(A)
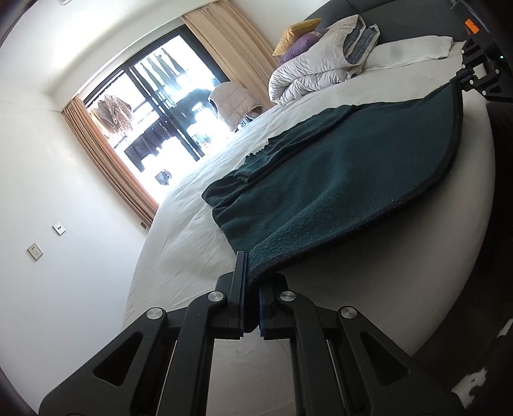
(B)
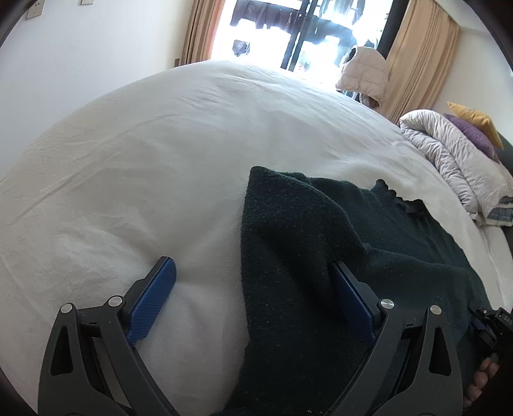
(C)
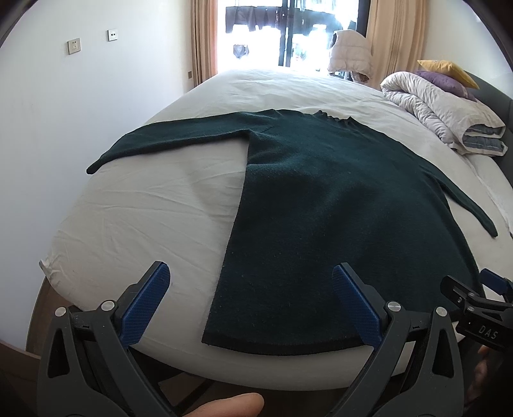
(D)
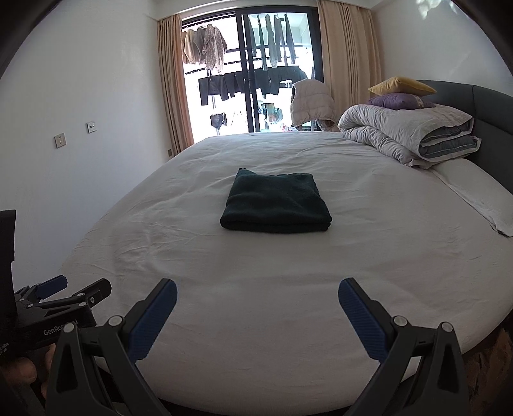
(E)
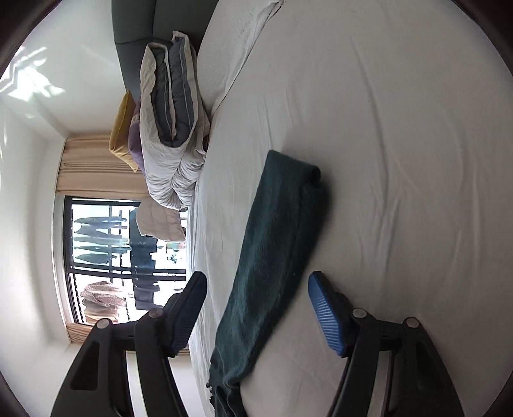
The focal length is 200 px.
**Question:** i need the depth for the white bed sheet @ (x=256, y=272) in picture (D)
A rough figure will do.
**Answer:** Approx. 35 centimeters

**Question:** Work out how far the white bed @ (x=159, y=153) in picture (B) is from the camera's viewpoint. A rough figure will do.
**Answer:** Approx. 16 centimeters

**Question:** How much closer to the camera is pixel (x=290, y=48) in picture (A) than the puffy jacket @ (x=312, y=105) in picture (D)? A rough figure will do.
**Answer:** 71 centimeters

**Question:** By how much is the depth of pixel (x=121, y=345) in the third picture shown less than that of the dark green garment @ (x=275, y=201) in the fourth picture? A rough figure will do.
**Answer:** 43 centimeters

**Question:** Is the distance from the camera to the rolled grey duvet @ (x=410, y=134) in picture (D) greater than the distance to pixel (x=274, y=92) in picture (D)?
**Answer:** No

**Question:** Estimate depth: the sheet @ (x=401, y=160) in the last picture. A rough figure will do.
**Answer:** Approx. 8 centimeters

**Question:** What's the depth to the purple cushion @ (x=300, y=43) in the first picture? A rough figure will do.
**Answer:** Approx. 97 centimeters

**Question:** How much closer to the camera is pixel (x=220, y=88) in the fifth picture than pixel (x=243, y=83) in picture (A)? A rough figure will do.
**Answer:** 163 centimeters

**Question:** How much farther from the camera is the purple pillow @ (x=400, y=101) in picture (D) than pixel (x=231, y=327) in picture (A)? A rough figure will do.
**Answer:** 66 centimeters

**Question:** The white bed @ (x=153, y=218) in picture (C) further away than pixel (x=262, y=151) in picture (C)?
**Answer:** No

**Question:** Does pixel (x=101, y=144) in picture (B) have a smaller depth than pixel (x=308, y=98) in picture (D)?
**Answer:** Yes

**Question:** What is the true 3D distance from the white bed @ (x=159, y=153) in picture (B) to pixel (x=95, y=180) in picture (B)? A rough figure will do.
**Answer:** Approx. 6 centimeters

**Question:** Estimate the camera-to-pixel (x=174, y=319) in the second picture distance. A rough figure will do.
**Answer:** Approx. 8 centimeters

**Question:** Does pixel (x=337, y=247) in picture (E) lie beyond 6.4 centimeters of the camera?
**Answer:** Yes

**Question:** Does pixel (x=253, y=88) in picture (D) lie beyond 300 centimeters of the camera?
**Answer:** No

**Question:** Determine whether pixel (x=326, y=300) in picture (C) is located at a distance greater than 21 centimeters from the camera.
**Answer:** No

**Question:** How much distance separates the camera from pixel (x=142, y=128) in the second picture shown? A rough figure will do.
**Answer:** Approx. 18 centimeters

